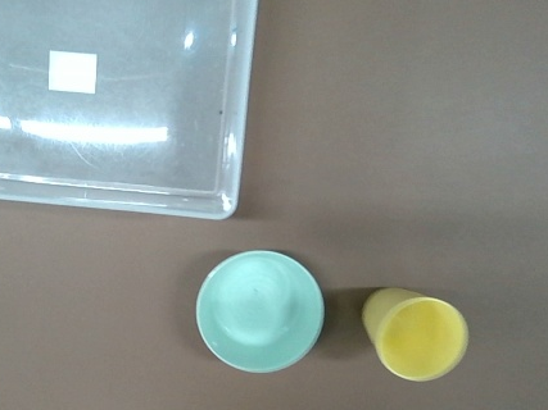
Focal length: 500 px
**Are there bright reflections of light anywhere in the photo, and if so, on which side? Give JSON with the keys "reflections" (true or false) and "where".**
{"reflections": true, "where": "upper left"}

**please estimate depth for the cup near (x=415, y=333)
I need it in cm.**
It's about 48.7 centimetres away.

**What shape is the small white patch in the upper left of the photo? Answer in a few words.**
Roughly square

**What does the cup near (x=415, y=333) measure across (cm)?**
Looks like 9.3 centimetres.

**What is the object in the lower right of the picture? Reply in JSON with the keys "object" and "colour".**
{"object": "cup", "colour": "yellow"}

